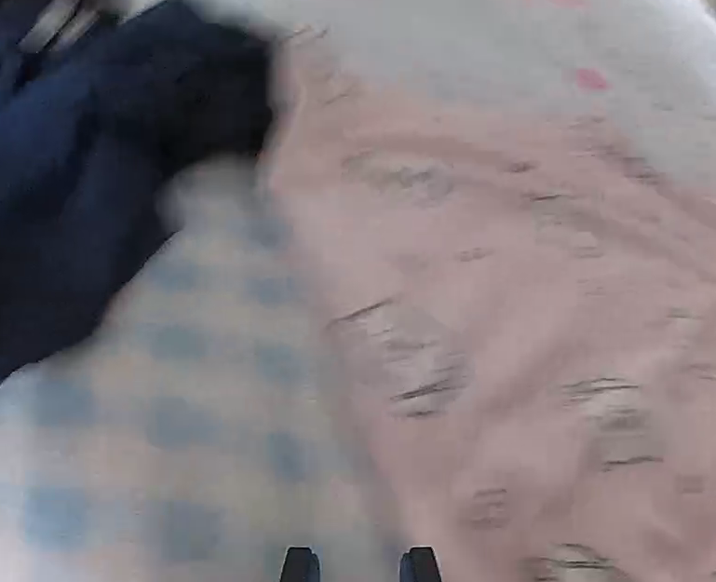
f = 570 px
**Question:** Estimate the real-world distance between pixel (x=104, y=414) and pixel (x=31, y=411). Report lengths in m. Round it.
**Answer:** approx. 0.02 m

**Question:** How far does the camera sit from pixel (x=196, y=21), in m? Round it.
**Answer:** approx. 0.25 m

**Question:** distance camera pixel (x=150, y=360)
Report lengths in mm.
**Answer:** approx. 140 mm

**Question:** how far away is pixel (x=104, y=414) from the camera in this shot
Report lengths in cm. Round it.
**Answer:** approx. 12 cm

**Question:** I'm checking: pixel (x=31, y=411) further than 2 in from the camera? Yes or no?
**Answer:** yes

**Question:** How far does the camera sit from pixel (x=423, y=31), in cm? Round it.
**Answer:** approx. 42 cm

